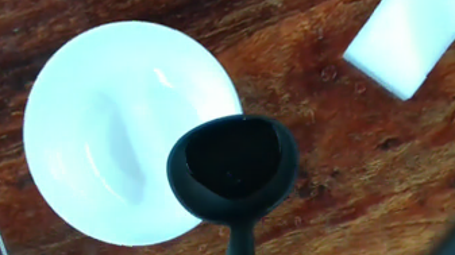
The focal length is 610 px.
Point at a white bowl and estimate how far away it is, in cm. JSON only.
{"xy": [134, 85], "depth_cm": 56.7}
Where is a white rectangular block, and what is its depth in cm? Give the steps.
Location: (424, 11)
Edges: (379, 6), (443, 52)
Apparent size = sqrt((443 - 379)^2 + (52 - 6)^2) = 79 px
Actual size ≈ 6.9 cm
Depth = focal length * actual size / apparent size = 610 * 6.9 / 79 = 53.3 cm
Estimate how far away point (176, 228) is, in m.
0.517
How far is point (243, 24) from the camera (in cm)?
56.8
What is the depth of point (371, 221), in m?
0.572
